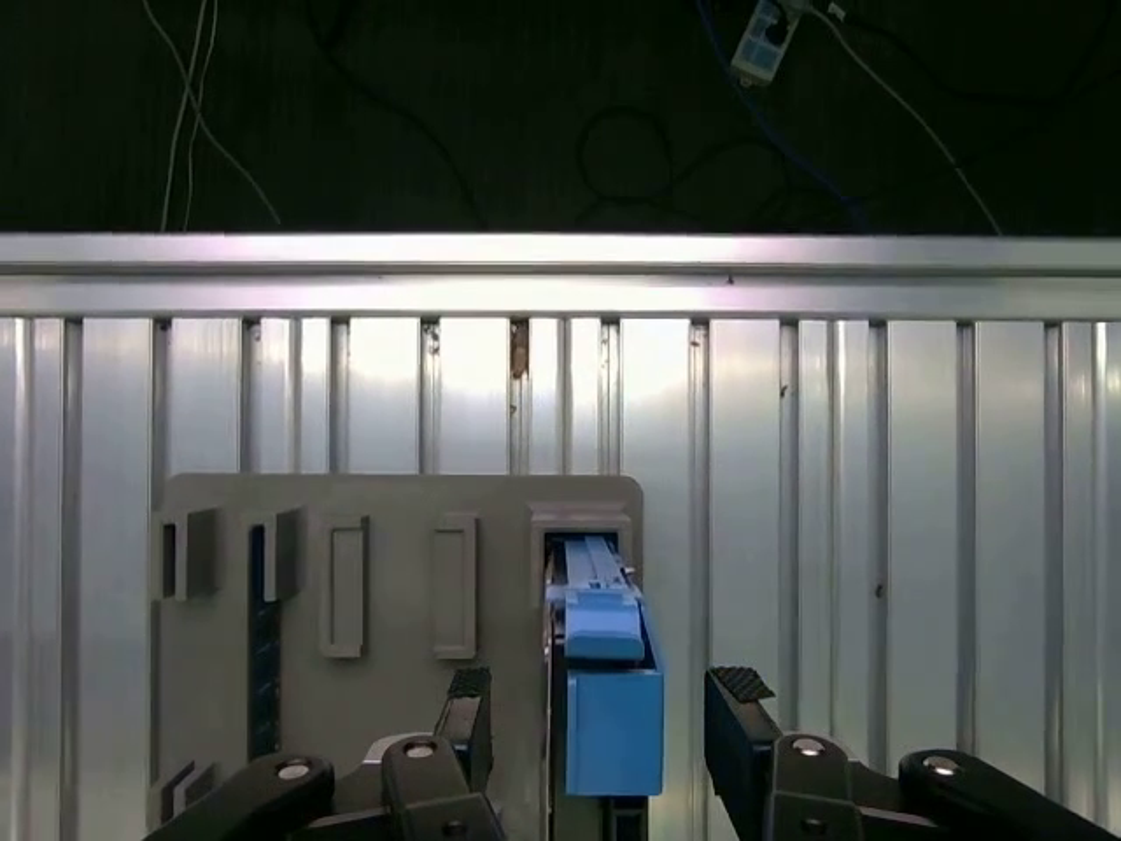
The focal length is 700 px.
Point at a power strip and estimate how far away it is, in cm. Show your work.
Position in the image: (768, 34)
Edges: (746, 30), (786, 47)
Size in the image = sqrt((786 - 746)**2 + (47 - 30)**2) = 43 px
Actual size ~ 7.2 cm
Depth = focal length * actual size / size in the image = 700 * 7.2 / 43 = 117.2 cm
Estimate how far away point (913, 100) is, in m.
1.136
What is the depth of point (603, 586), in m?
0.176
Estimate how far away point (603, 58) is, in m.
1.131
